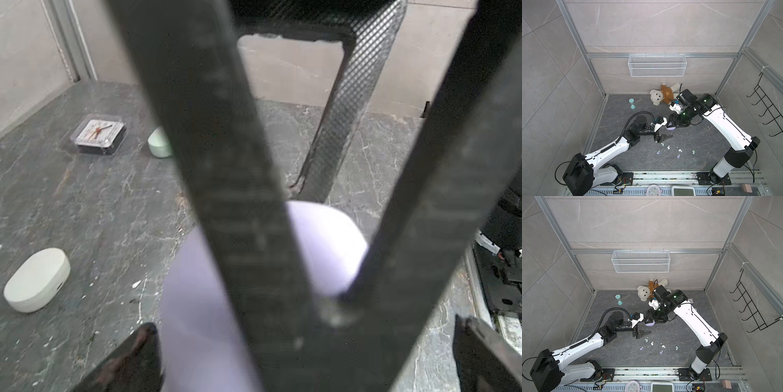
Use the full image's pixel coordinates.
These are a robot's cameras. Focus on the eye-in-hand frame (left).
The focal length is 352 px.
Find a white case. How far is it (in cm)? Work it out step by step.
Location: (36, 279)
Edge pixels: (21, 264), (55, 294)
Size in pixels = √((55 − 21)² + (294 − 264)²) = 45 px
True size ≈ 4.7 cm
Distance from the camera = focal length × true size / size in pixels = 352 × 4.7 / 45 = 36.8 cm
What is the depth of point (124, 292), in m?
0.374
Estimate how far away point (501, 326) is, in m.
0.363
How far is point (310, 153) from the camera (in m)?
0.109
